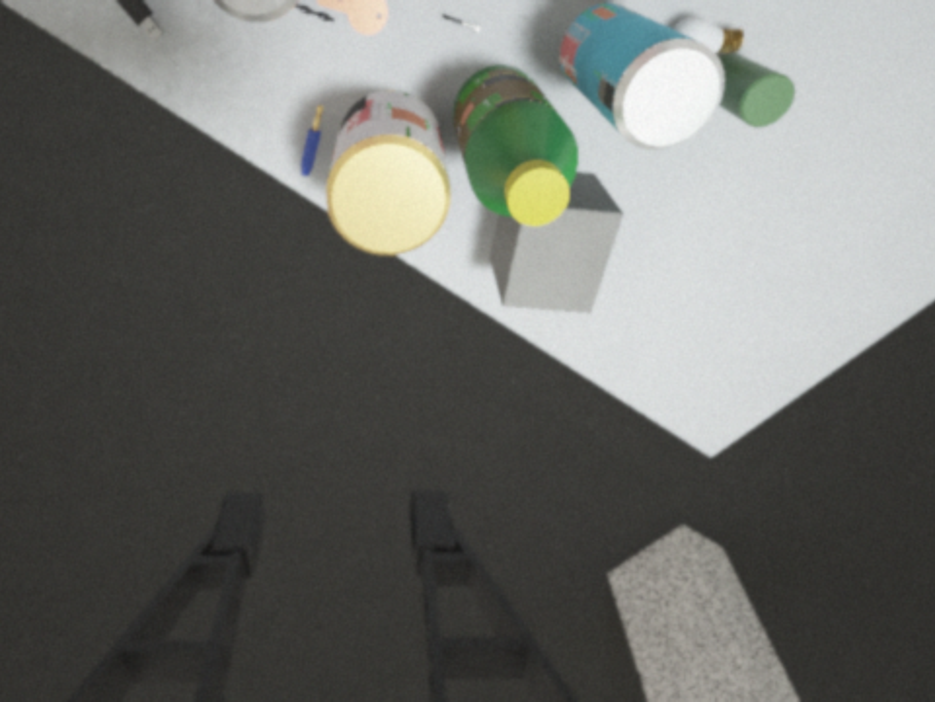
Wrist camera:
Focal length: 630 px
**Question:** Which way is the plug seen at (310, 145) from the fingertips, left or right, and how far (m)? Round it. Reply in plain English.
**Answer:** Laterally, the plug seen at (310, 145) lies away from the gripper tips by 0.04m left.

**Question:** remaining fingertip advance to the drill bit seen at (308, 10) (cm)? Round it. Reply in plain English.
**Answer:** The gripper's remaining advance to be level with the drill bit seen at (308, 10) is 37cm.

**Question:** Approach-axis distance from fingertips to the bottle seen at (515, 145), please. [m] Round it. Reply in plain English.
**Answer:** The gripper's remaining advance to be level with the bottle seen at (515, 145) is 0.24m.

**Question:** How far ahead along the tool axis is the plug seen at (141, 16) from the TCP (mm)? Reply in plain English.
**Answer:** Counting only the direction the gripper points, the plug seen at (141, 16) is ahead of the jaw tips by 360mm.

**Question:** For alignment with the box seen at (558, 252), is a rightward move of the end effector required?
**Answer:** Yes.

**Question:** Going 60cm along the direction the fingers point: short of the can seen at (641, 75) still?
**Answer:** No.

